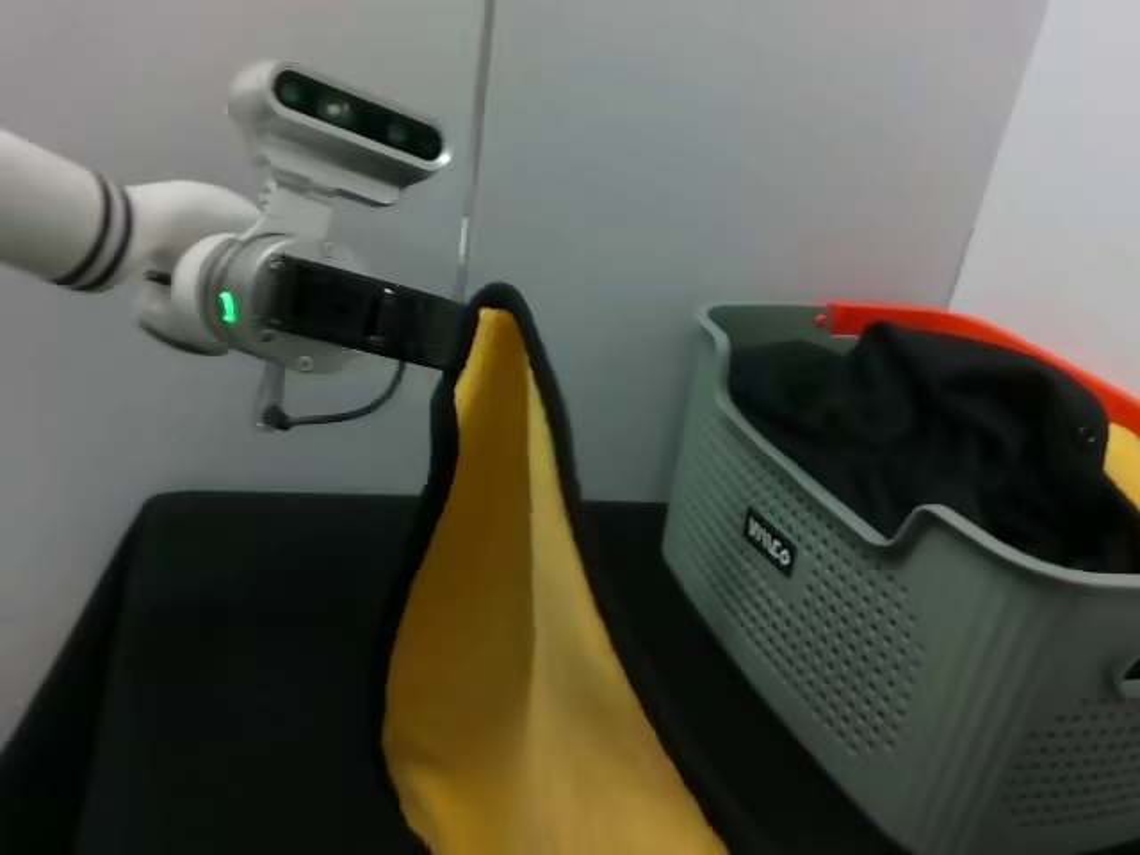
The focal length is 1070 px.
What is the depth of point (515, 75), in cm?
70.5
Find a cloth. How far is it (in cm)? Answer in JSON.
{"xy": [912, 419], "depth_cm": 63.9}
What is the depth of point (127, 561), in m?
0.716
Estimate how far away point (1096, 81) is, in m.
0.769
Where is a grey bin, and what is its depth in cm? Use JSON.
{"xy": [944, 667], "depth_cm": 52.9}
